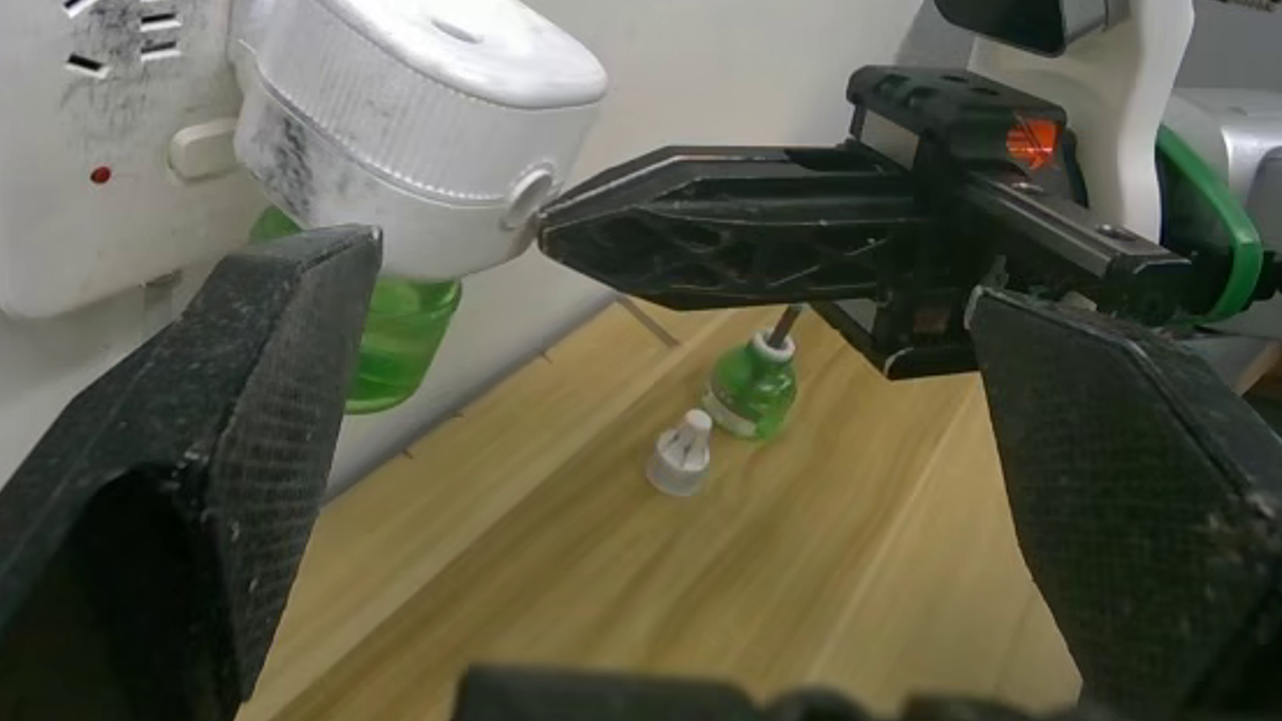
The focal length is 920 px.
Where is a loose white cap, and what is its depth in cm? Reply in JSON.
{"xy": [680, 455], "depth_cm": 41.5}
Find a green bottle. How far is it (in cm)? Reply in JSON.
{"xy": [390, 341], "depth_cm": 17.8}
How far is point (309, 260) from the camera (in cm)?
8.2
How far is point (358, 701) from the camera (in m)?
0.31
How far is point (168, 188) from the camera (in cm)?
19.5
